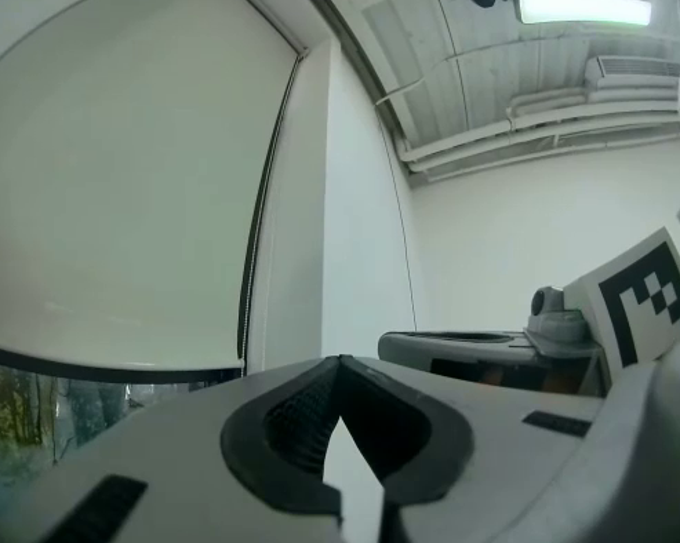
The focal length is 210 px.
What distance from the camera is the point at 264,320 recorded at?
1.513 feet

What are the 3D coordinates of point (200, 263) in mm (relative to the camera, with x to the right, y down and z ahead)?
(-287, -13, 380)

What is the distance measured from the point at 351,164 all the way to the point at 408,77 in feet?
4.245

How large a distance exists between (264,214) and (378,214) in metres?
0.416

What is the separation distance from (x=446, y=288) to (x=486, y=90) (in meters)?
1.652

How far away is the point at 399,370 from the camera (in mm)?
92

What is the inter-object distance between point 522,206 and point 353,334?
1.899 metres

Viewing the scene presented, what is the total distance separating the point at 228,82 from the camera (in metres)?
0.433

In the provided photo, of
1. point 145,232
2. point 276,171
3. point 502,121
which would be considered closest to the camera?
point 145,232

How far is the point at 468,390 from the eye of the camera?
65 mm

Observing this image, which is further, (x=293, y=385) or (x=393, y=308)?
(x=393, y=308)

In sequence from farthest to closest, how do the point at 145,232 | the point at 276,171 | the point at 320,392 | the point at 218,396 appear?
the point at 276,171
the point at 145,232
the point at 320,392
the point at 218,396

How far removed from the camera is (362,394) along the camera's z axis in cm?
9.1

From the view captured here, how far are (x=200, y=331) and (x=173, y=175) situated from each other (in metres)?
0.325

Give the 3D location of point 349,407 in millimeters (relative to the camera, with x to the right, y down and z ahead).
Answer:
(5, 72, 100)

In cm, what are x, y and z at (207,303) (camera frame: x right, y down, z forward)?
(-27.3, 7.0, 38.6)

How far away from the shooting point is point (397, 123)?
58.69 inches

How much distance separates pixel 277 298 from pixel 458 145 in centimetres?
176.9

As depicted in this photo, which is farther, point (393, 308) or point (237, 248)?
point (393, 308)

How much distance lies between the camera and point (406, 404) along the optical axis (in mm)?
67

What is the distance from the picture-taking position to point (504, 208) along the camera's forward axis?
57.27 inches

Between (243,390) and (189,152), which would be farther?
(189,152)

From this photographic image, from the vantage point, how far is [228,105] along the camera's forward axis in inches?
17.36
